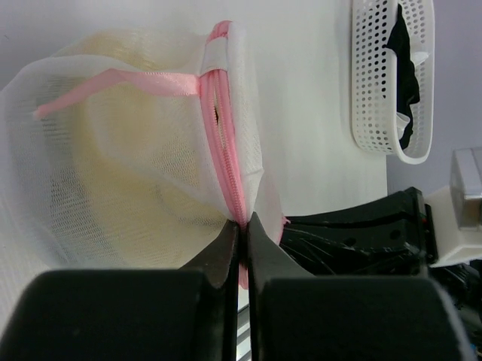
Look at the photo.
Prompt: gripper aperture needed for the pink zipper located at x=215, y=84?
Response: 11 millimeters.

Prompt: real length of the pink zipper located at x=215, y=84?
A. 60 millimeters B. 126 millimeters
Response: A.

